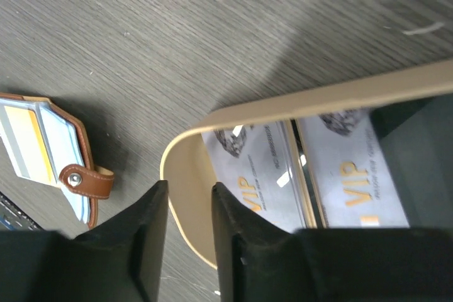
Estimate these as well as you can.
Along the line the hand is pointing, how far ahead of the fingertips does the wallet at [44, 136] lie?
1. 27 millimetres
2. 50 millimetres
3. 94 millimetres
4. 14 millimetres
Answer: 3. 94 millimetres
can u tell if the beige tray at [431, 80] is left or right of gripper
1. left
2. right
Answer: 2. right
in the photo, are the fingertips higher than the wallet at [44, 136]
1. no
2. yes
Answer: 1. no
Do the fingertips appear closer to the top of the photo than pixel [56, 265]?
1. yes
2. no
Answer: 1. yes
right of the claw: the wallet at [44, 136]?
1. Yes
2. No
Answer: 2. No
